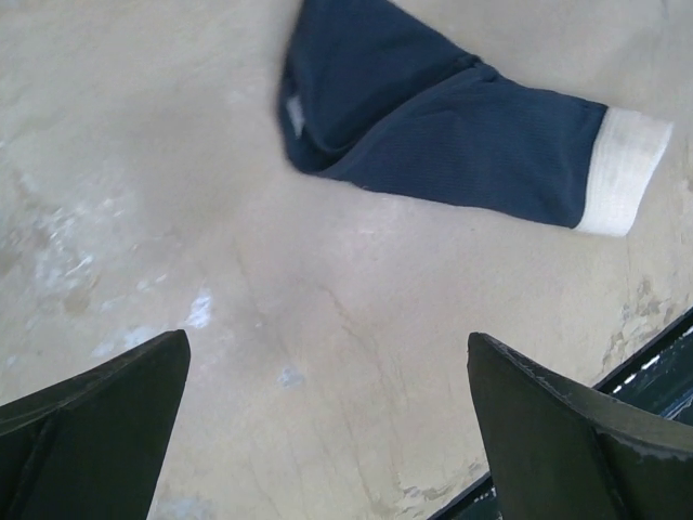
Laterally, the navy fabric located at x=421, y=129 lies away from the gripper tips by 1.8 inches to the right.
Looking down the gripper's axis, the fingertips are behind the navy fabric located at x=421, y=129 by 5.5 inches.
